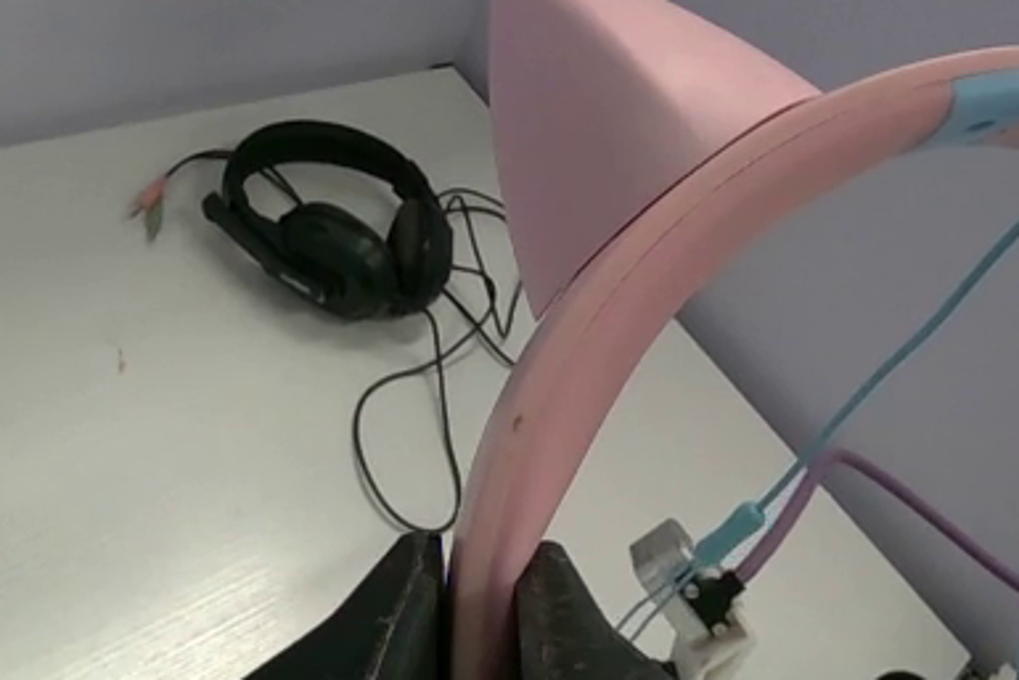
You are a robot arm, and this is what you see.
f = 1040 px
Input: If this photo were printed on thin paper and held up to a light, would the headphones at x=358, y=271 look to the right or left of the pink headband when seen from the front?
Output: left
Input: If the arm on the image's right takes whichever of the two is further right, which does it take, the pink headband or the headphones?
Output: the pink headband
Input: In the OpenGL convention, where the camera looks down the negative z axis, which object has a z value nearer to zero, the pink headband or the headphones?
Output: the pink headband
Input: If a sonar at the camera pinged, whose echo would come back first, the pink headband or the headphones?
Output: the pink headband
